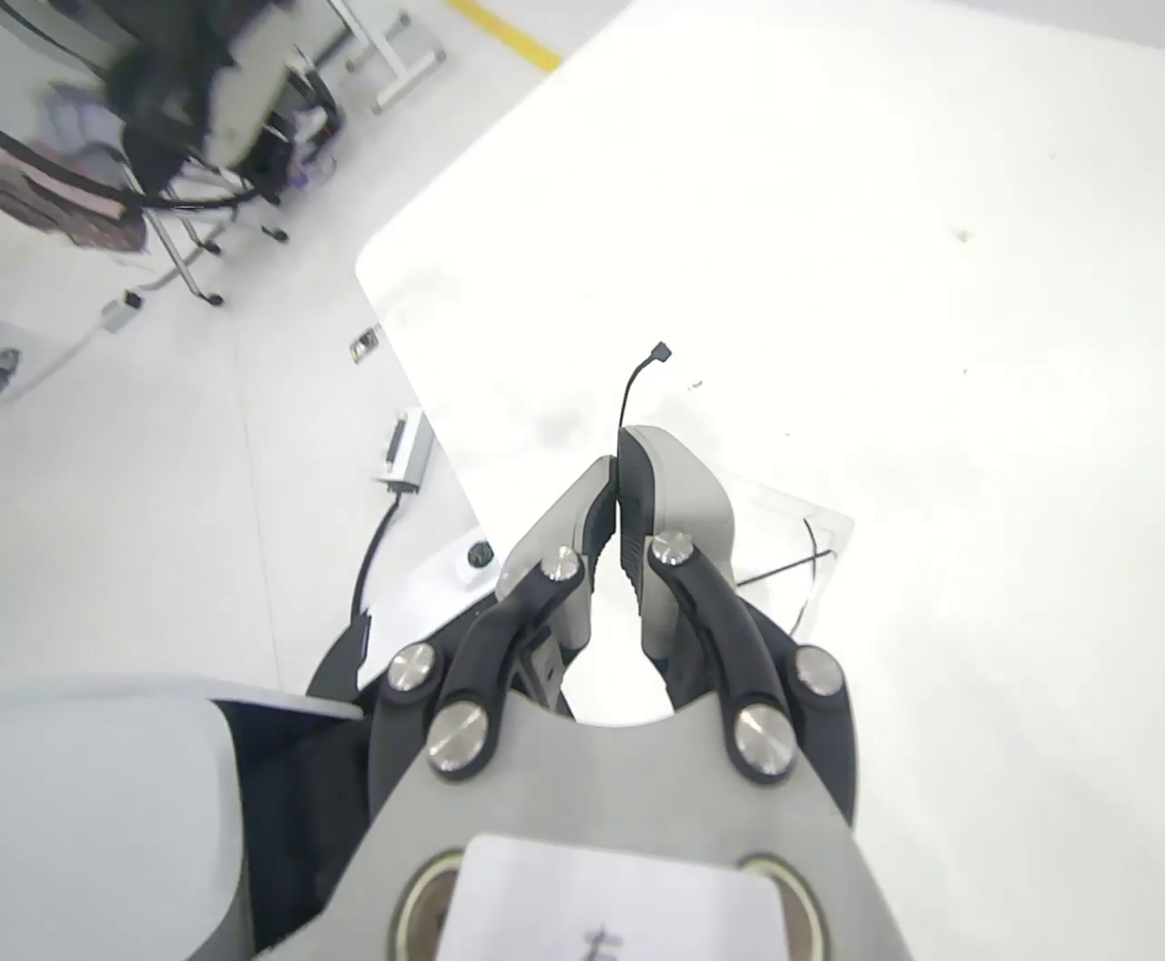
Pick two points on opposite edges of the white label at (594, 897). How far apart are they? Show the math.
Real size ≈ 3.5 cm
Endpoints: (453, 897), (778, 897)
Size in pixels = 778 - 453 = 325 px
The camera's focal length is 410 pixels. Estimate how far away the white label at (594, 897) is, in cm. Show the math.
Depth = focal length · real size / size in pixels = 410 · 3.5 / 325 = 4.4 cm
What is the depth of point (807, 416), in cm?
28.0
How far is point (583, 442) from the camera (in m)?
0.33
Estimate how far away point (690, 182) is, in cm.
38.4
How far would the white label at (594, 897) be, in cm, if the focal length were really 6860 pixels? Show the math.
Depth = focal length · real size / size in pixels = 6860 · 3.5 / 325 = 73.9 cm
